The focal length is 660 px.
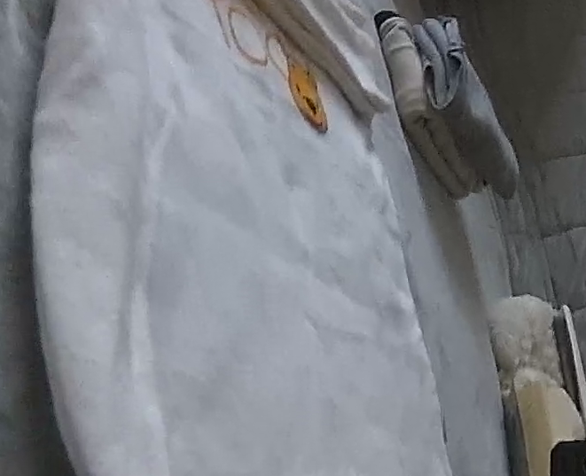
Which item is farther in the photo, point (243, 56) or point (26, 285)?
point (243, 56)

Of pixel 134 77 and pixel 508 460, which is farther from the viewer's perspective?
pixel 508 460

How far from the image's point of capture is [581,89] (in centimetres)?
111.8

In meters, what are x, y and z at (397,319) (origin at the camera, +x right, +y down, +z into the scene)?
(0.060, 0.046, 0.378)

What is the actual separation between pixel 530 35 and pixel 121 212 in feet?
3.981

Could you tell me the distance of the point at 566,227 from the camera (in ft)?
3.354

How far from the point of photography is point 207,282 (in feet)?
0.642

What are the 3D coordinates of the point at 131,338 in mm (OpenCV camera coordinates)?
(-33, 20, 132)

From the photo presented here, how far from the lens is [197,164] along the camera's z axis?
0.216 meters

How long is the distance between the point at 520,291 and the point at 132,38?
0.874m

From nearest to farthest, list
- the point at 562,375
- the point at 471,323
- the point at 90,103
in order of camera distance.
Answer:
the point at 90,103 → the point at 471,323 → the point at 562,375

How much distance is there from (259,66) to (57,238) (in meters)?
0.201

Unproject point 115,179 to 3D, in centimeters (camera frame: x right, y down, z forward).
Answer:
(-3.9, -1.4, 14.5)

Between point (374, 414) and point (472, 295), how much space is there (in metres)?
0.443

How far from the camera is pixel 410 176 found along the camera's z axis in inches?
23.68

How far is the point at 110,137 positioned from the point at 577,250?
988mm

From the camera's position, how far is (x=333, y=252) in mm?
317

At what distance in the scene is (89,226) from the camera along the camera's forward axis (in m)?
0.134

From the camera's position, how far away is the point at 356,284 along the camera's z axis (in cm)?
33.3

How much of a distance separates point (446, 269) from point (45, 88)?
50.8 centimetres

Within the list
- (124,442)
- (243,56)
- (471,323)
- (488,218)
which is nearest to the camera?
(124,442)

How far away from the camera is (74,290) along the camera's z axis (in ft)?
0.407

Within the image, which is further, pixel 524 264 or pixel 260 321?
pixel 524 264
